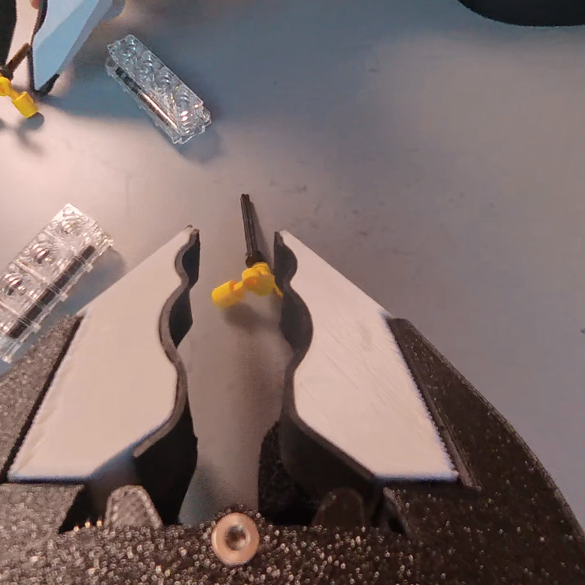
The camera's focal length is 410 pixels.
> Give me the range from the camera to the yellow connector near <244, 284>.
156 mm
> If I'm looking through this camera, how far away is the spot at pixel <197, 343>?
167 mm
> From where this photo was taken, how far away is the black axle near <249, 224>?
179 mm
> Which is further into the scene, the spot at pixel <330, 89> or the spot at pixel <51, 203>?
The spot at pixel <330, 89>
> How far is the spot at pixel <187, 319> from where the picture was taken?
106 mm
> Please report the distance between the lens and the spot at pixel <534, 10>.
272 mm
> Straight-line distance, the yellow connector near <244, 284> to the black axle near <249, 224>?
36 mm
> Does the spot at pixel <247, 293> fall at a range of less than 100 mm from the camera?
No
